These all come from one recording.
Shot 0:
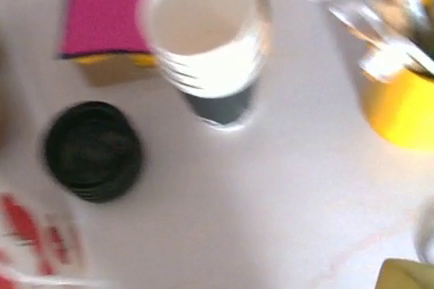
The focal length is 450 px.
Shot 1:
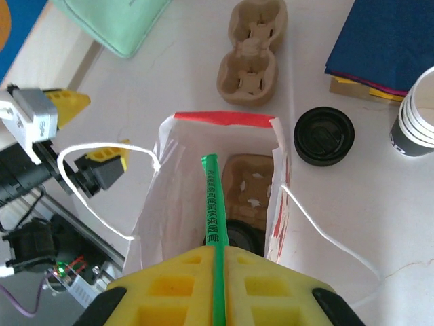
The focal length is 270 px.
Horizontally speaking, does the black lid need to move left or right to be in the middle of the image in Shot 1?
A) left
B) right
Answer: A) left
